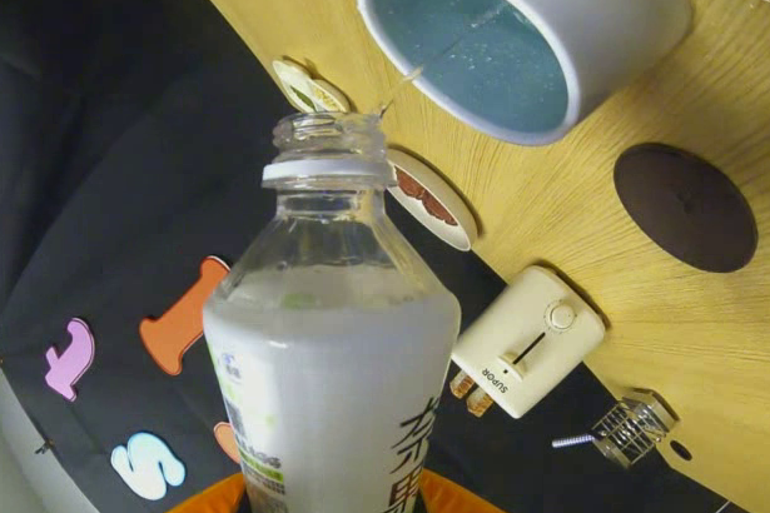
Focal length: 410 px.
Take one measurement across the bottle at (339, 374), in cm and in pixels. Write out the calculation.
Actual span ≈ 5.2 cm
Opposite edges: (207, 345), (439, 397)
Apparent span = √((439 − 207)² + (397 − 345)²) = 238 px
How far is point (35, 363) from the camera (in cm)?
105.1
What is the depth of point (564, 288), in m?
0.361
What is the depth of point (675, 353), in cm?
26.0
